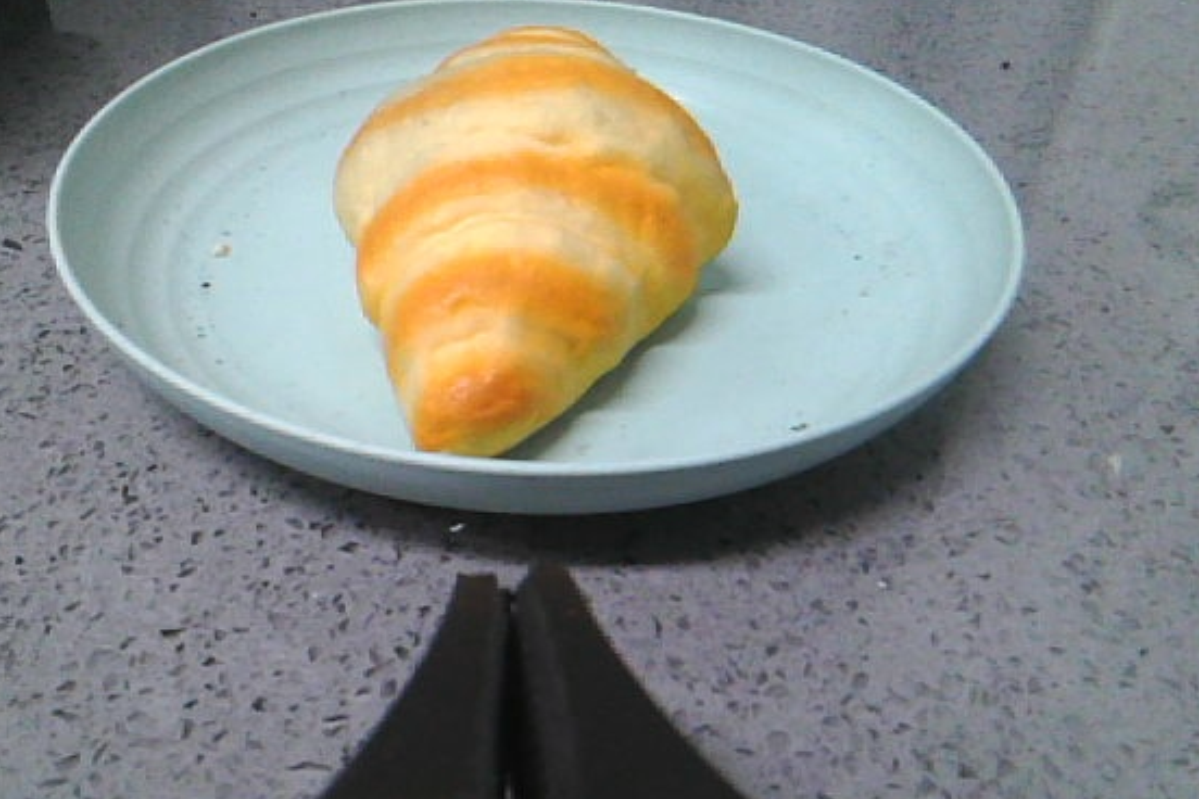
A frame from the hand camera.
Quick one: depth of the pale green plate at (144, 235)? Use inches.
9.5 inches.
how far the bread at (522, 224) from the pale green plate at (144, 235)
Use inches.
3.8 inches.
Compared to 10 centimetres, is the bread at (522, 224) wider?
No.
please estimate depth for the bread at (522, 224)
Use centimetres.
19.4 centimetres.
